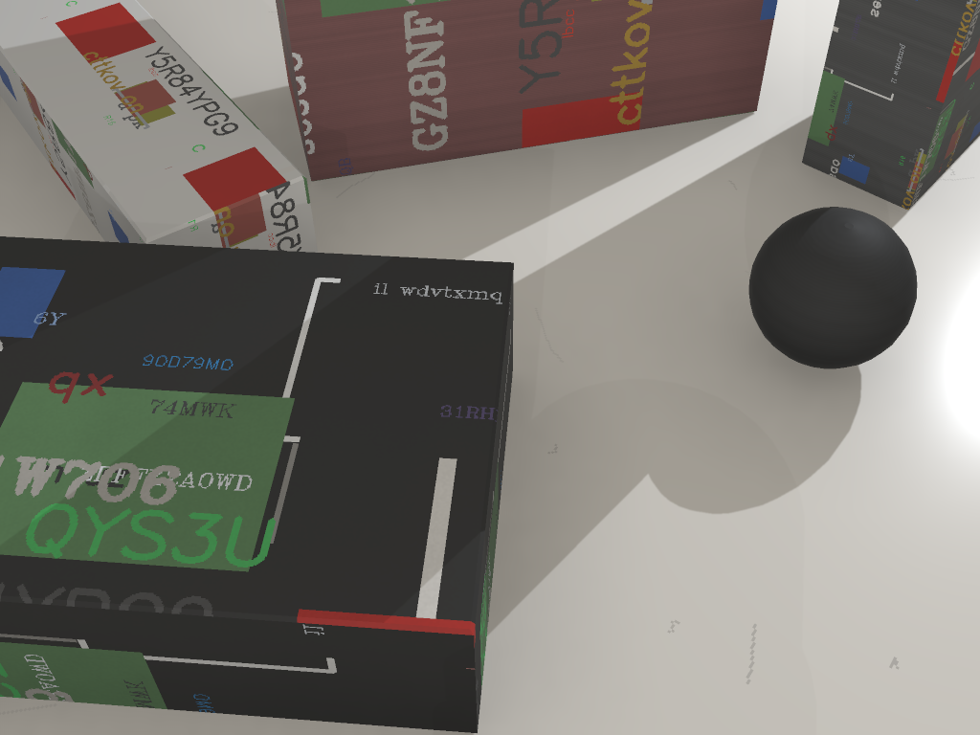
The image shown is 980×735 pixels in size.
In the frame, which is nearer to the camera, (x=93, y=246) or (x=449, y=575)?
(x=449, y=575)

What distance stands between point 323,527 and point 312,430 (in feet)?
0.09

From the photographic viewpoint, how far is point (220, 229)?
0.31 metres

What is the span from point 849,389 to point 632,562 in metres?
0.08

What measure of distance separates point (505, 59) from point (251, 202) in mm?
98

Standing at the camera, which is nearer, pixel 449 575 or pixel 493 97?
pixel 449 575

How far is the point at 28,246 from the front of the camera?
0.953 ft

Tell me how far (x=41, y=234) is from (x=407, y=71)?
0.406 ft

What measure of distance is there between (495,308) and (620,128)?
0.460ft

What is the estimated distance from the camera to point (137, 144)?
1.082 feet

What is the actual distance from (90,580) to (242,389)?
5.4cm

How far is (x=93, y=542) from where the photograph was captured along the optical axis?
0.753 ft

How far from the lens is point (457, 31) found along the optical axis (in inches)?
13.70

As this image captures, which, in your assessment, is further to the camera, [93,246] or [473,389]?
[93,246]

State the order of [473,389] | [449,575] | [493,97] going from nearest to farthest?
[449,575], [473,389], [493,97]

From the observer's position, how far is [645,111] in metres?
0.39

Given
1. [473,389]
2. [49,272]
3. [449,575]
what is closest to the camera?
[449,575]

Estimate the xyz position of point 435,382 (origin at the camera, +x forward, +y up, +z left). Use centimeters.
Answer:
(25.8, -0.3, 1.2)

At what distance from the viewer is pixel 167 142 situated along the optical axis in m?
0.33

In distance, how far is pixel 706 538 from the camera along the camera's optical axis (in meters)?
0.28

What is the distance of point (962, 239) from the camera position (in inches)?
13.90

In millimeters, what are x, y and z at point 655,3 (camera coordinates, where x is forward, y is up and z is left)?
(358, 113, -51)

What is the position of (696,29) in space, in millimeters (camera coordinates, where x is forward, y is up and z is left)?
(369, 108, -66)
